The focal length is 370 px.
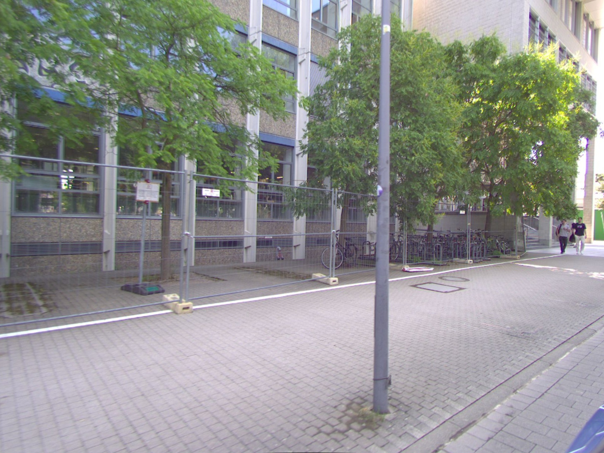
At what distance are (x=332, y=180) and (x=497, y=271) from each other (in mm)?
5634

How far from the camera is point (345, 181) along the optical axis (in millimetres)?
8794

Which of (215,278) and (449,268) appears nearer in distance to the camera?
(215,278)

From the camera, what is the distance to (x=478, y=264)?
12028 millimetres

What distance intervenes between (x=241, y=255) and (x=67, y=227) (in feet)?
20.8

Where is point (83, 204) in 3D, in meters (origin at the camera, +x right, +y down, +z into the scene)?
(-7.07, -0.70, 12.31)

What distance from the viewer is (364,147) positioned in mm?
9019

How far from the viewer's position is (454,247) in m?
13.6

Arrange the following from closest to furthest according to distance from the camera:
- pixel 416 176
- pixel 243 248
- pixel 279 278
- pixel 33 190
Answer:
pixel 279 278 < pixel 416 176 < pixel 33 190 < pixel 243 248

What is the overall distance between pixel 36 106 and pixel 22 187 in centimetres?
764

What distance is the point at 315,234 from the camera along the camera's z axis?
734 inches

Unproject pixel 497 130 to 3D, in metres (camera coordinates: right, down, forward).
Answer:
(7.76, -3.65, 14.60)

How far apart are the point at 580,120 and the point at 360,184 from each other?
1172 centimetres

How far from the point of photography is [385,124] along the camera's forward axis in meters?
2.84

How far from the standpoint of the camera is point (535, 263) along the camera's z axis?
12.9m

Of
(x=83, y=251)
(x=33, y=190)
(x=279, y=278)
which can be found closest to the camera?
(x=279, y=278)

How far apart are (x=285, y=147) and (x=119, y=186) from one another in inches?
295

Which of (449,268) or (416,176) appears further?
(449,268)

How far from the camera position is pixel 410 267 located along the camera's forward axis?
10411 millimetres

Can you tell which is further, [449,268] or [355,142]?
[449,268]

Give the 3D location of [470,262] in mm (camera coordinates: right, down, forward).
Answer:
(5779, 1182, 12676)

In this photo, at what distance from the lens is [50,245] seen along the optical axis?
1169 centimetres

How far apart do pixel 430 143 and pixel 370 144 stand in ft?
5.16
